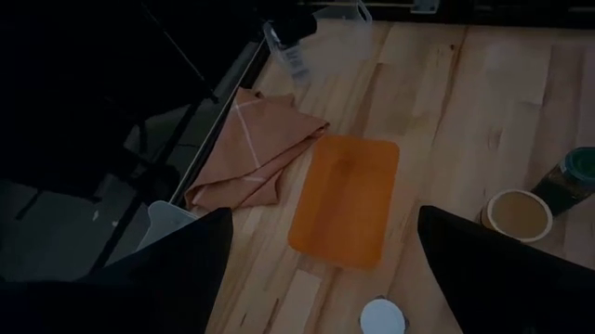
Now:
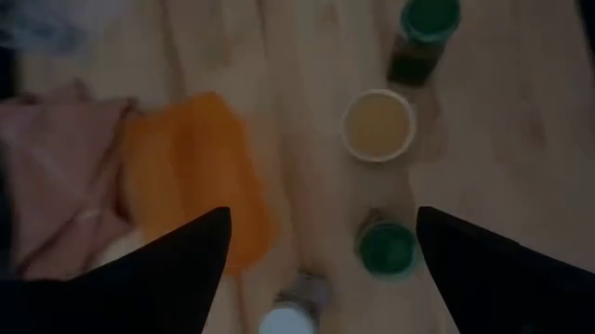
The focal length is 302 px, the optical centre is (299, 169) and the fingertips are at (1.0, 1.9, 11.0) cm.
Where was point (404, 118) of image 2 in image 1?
[545, 217]
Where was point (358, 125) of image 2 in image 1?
[503, 208]
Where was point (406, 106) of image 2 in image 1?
[548, 211]
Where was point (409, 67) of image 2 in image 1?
[554, 194]
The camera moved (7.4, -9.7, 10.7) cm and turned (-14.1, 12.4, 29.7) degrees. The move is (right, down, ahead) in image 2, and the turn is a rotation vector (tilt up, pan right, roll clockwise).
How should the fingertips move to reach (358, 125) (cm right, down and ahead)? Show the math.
Same point in image 1: (503, 208)
Lens distortion: small
Without the rotation = (503, 208) rotated by (14.1, -12.4, -29.7) degrees = (402, 53)
Shift in y = 53 − 125 = -72 px
Pixels from centre = 53 − 169 = -116 px
Depth = (focal length × move down − pixels from centre × move ahead) / shift = (302 × (-9.7) − (-116) × 10.7) / (-72) = (-2929.4 − (-1241.2)) / (-72) = -1688.2 / (-72) = 23.4 cm
Right of the camera = (x − centre x) × depth / focal length = (358 − 299) × 23.4 / 302 = 4.6 cm
Down from the camera = (y − centre y) × depth / focal length = (125 − 169) × 23.4 / 302 = -3.4 cm
From the fingertips = (right, down, depth) − fingertips = (4.6, -3.4, 23.4) − (1.0, 1.9, 11.0) = (3.6, -5.3, 12.4) cm
Would the fingertips close on that exact spot? no
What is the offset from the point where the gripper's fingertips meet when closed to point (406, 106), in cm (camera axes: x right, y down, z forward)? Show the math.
Same point in image 1: (548, 211)
Lens distortion: small
Without the rotation = (548, 211) rotated by (14.1, -12.4, -29.7) degrees = (435, 37)
Shift in y = 37 − 106 = -69 px
Pixels from centre = 37 − 169 = -132 px
Depth = (focal length × move down − pixels from centre × move ahead) / shift = (302 × (-9.7) − (-132) × 10.7) / (-69) = (-2929.4 − (-1412.4)) / (-69) = -1517 / (-69) = 22.0 cm
Right of the camera ≈ 7.9 cm
Down from the camera ≈ -4.7 cm
From the fingertips = (right, down, depth) − fingertips = (7.9, -4.7, 22.0) − (1.0, 1.9, 11.0) = (6.9, -6.6, 11.0) cm
Would the fingertips close on that exact spot? no
